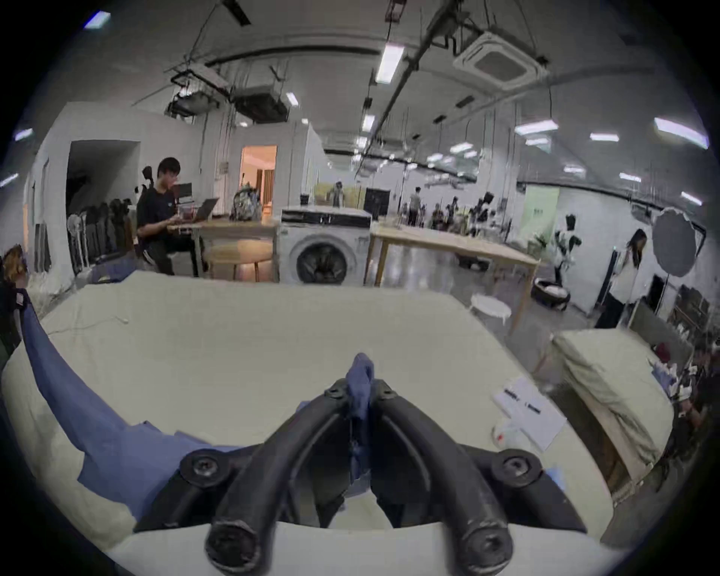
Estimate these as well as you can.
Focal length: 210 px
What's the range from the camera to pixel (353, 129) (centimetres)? About 638.9 cm from the camera.
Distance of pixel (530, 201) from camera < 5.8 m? yep
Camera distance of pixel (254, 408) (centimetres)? Somewhere near 34.5 cm.
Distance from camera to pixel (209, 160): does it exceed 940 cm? nope
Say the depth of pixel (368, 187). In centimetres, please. It's roughly 730.1 cm from the lens.
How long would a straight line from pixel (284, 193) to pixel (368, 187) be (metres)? approx 3.205 m
